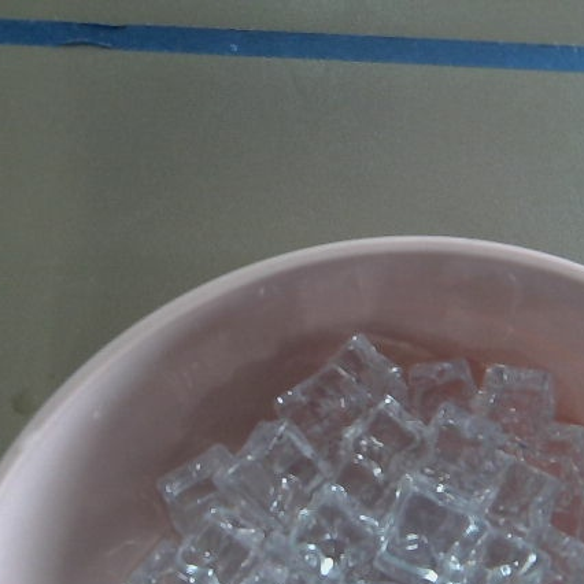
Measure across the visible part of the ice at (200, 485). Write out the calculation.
Actual span ~ 1.6 cm
Edges: (186, 463), (213, 506)
Span in pixels = sqrt((213 - 186)**2 + (506 - 463)**2) = 51 px
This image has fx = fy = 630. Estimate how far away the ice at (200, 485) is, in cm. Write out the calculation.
Depth = focal length * actual span / span in pixels = 630 * 1.6 / 51 = 19.8 cm
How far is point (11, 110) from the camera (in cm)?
23.7
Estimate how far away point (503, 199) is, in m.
0.236
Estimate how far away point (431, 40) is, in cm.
24.1
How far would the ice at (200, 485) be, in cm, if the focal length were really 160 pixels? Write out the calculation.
Depth = focal length * actual span / span in pixels = 160 * 1.6 / 51 = 5.0 cm
